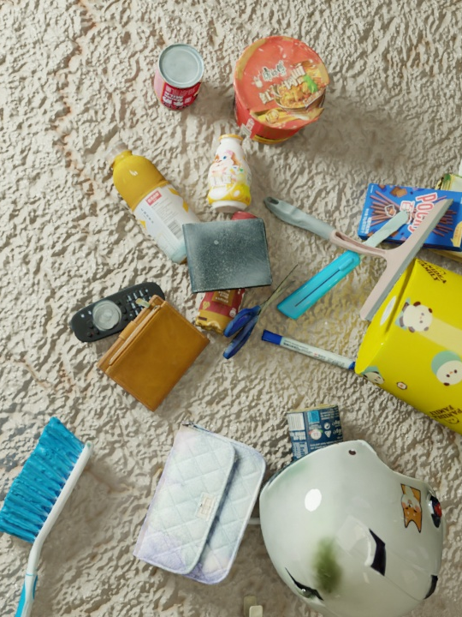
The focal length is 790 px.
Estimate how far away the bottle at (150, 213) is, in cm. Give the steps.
Endpoints: (111, 162), (186, 259)
Real span ≈ 17.2 cm
Apparent span = √((186 − 111)² + (259 − 162)²) = 123 px
Depth = focal length × real span ÷ apparent span = 790 × 17.2 ÷ 123 = 110.5 cm
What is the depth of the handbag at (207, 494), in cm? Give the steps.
Endpoints: (225, 436), (174, 573)
Real span ≈ 19.8 cm
Apparent span = √((225 − 174)² + (573 − 436)²) = 146 px
Depth = focal length × real span ÷ apparent span = 790 × 19.8 ÷ 146 = 107.1 cm
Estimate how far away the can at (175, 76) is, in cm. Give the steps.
Endpoints: (178, 43), (178, 110)
Real span ≈ 9.5 cm
Apparent span = 110 − 43 = 67 px
Depth = focal length × real span ÷ apparent span = 790 × 9.5 ÷ 67 = 112.0 cm
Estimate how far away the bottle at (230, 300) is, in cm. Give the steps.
Endpoints: (252, 213), (207, 331)
Real span ≈ 18.0 cm
Apparent span = √((252 − 207)² + (331 − 213)²) = 126 px
Depth = focal length × real span ÷ apparent span = 790 × 18.0 ÷ 126 = 112.9 cm
